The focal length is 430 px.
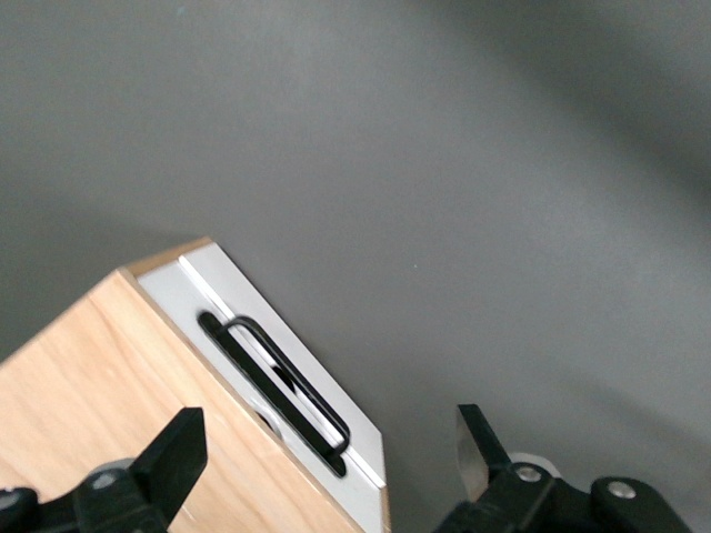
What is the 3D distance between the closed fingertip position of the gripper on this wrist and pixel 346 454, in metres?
0.316

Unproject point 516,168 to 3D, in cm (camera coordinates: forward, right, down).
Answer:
(51.0, 18.7, -12.3)

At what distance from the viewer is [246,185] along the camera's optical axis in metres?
0.515

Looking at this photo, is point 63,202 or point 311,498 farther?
point 63,202

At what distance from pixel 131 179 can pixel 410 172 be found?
334mm

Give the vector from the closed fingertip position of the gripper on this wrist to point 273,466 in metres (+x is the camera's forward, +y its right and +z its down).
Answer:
(0.188, -0.060, 0.099)

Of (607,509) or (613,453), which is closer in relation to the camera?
(607,509)

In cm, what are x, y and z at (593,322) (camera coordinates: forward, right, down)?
(54.8, 30.1, 6.6)

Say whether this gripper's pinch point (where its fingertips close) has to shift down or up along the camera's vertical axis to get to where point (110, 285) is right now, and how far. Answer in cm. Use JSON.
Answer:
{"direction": "up", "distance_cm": 5.1}

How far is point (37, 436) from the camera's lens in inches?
13.64

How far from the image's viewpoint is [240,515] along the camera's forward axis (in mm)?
361

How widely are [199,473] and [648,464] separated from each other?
66.1 cm

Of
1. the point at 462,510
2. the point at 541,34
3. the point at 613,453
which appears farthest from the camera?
the point at 613,453

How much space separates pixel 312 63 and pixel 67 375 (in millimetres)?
395

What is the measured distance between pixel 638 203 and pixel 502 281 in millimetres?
186

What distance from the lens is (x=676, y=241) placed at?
52.7 cm

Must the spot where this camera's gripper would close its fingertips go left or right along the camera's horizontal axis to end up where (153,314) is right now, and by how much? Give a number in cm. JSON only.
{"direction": "left", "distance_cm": 14.6}

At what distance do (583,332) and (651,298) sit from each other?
0.308 feet

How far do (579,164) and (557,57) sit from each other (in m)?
0.125

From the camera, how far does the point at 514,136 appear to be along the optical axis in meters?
0.503

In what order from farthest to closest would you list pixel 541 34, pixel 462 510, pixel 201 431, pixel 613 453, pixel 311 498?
pixel 613 453
pixel 541 34
pixel 311 498
pixel 201 431
pixel 462 510

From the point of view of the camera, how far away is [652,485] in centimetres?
59.3

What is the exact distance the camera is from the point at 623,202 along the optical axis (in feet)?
1.698

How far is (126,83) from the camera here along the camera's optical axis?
0.491m

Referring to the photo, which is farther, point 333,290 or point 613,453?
point 613,453

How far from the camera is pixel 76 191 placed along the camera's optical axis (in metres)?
0.516

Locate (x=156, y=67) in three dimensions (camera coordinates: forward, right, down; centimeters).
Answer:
(48.8, -23.2, -23.3)
